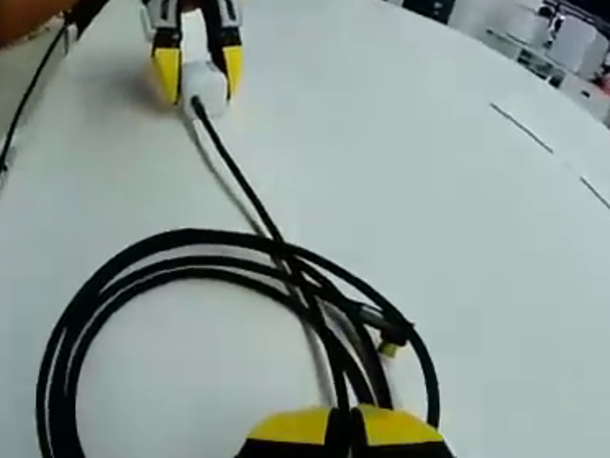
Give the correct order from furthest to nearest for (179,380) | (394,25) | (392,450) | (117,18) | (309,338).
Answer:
(394,25) > (117,18) > (309,338) > (179,380) > (392,450)

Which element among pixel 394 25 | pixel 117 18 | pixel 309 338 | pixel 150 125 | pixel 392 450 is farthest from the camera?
pixel 394 25

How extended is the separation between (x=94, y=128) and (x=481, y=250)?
311mm

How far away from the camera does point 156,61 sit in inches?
9.54

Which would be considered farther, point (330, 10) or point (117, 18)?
point (330, 10)

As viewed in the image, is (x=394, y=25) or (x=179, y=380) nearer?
(x=179, y=380)

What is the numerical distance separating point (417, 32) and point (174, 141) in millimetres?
824

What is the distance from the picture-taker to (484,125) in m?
0.367

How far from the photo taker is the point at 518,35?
6.900 feet

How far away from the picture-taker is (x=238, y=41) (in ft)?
0.917

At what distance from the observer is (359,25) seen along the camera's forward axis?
26.96 inches

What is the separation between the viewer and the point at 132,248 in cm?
15.8

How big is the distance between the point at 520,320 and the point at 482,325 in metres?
0.030

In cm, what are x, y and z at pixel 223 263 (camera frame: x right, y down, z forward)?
(-3.9, 1.6, 16.4)

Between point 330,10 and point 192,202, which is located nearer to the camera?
point 192,202

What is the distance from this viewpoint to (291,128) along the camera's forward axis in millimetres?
272

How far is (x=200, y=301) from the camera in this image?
0.496ft

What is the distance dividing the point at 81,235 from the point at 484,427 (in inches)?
8.96

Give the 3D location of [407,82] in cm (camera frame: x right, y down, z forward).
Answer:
(13.0, -19.6, 41.7)

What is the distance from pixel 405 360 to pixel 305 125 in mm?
203

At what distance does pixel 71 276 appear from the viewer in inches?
5.79

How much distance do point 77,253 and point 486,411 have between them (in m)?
0.219

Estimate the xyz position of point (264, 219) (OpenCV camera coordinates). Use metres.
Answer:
(-0.022, -0.005, 0.189)
